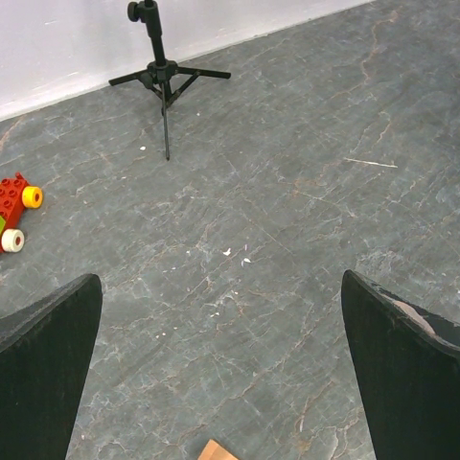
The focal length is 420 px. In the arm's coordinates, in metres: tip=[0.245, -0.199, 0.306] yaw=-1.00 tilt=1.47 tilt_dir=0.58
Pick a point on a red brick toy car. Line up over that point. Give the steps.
Red brick toy car: pixel (5, 215)
Spot straight below the gripper: (233, 420)
Error right in the picture: about -0.266 m
Error up in the picture: about 0.220 m
Picture right, in the arm's axes = (cos(yaw), sin(yaw)) = (cos(-1.00), sin(-1.00)) = (0.540, -0.841)
Picture up, in the arm's axes = (-sin(yaw), cos(yaw)) = (0.841, 0.540)
Move = error right * picture right + error up * picture up = -0.266 * (0.540, -0.841) + 0.220 * (0.841, 0.540) = (0.041, 0.343) m
New position = tip + move = (0.245, -0.199) + (0.041, 0.343) = (0.286, 0.144) m
Distance to move = sqrt(0.041^2 + 0.343^2) = 0.345 m
Lined up before moving (within 0.02 m)? 0.345 >= 0.02, so no
